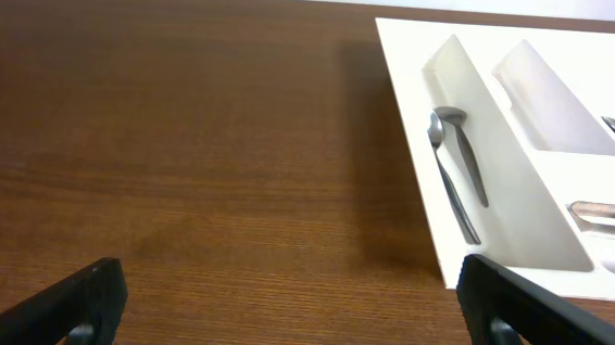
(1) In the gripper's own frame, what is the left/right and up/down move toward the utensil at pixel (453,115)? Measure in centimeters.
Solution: 16.1 right, then 5.3 down
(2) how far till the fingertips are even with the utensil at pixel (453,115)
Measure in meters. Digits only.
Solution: 0.267
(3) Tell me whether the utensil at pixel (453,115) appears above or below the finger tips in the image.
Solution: above
